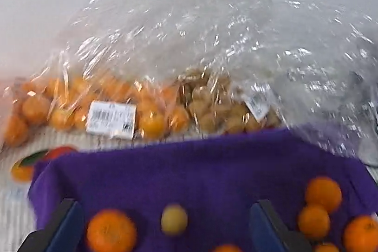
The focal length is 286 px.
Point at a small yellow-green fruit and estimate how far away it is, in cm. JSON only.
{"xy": [174, 218], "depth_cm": 24.0}
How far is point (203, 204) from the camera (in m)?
0.272
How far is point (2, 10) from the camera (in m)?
0.312
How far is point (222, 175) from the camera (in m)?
0.297
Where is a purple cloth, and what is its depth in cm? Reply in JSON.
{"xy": [185, 175], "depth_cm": 29.2}
